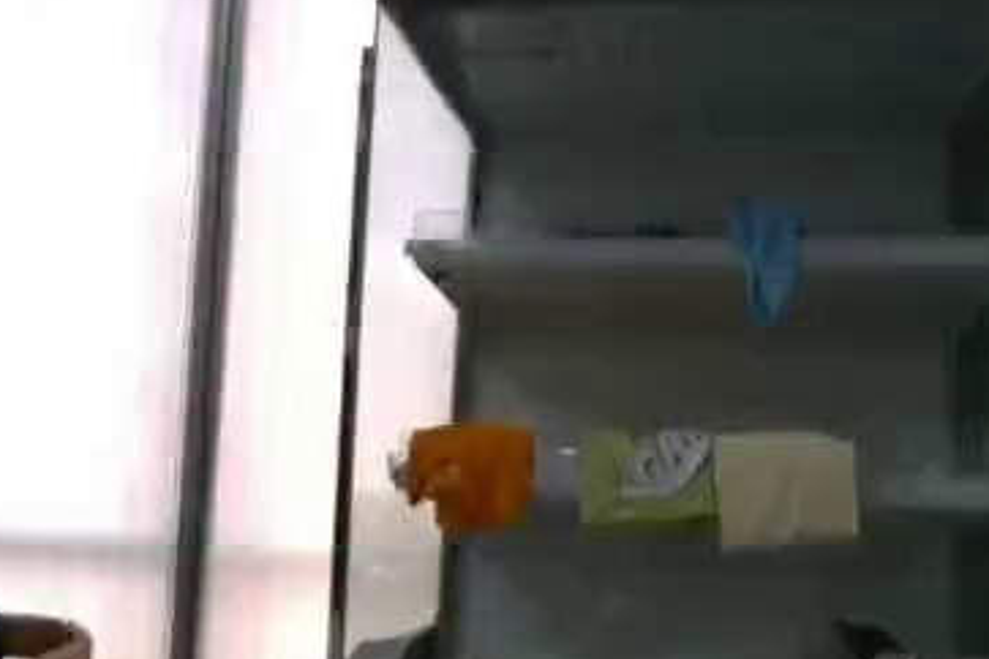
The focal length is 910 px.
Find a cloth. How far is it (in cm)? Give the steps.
Location: (788, 472)
Edges: (716, 492), (858, 484)
Size in the image = sqrt((858 - 716)**2 + (492 - 484)**2) = 142 px
Physical size ~ 19.2 cm
Depth = focal length * physical size / size in the image = 910 * 19.2 / 142 = 123.0 cm
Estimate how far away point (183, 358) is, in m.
2.072
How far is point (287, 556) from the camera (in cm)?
198.9
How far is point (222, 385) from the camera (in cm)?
204.3
